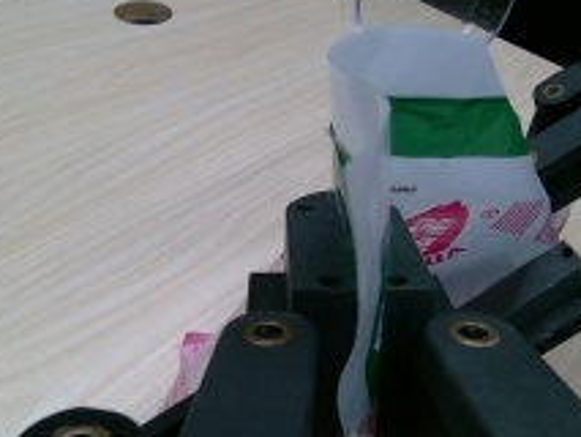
depth at the point at (x=102, y=88): 422 mm.
the point at (x=478, y=140) camera range: 115 mm.
the point at (x=167, y=432) camera range: 69 mm.
depth of the point at (x=473, y=323): 76 mm.
camera range to the point at (x=467, y=381): 65 mm.
